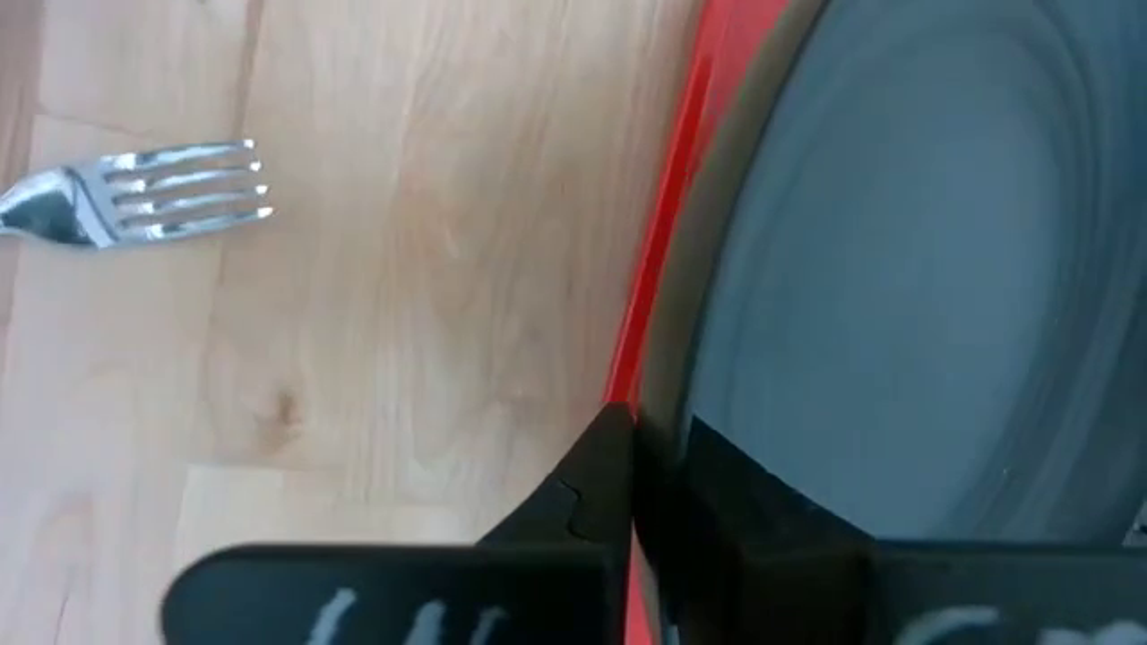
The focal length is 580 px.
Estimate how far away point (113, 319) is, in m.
0.170
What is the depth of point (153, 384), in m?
0.178
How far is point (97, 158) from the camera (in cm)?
16.2
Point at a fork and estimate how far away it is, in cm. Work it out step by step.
Pixel: (172, 194)
Edges: (127, 153), (139, 245)
Size in the image = √((139 - 127)² + (245 - 153)²) = 93 px
Real size ≈ 2.6 cm
Distance from the camera = focal length · real size / size in the image = 580 · 2.6 / 93 = 16.2 cm
